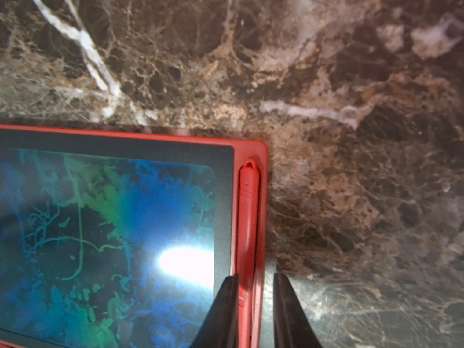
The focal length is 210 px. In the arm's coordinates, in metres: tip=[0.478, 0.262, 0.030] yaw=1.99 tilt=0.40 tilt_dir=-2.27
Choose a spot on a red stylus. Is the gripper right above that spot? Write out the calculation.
Red stylus: pixel (246, 223)
Going straight down, the gripper lands at: (255, 280)
Offset right in the image ~ -0.004 m
Offset up in the image ~ 0.027 m
Image right, in the arm's axes = (cos(yaw), sin(yaw)) = (cos(1.99), sin(1.99)) = (-0.407, 0.913)
Image up, in the arm's axes = (-sin(yaw), cos(yaw)) = (-0.913, -0.407)
Move = offset right * image right + offset up * image up = -0.004 * (-0.407, 0.913) + 0.027 * (-0.913, -0.407) = (-0.023, -0.015) m
Goal = tip + move = (0.478, 0.262) + (-0.023, -0.015) = (0.455, 0.247) m
Length of the move = sqrt((-0.023)**2 + (-0.015)**2) = 0.027 m
Lined up (within 0.02 m)? 0.027 >= 0.02, so no
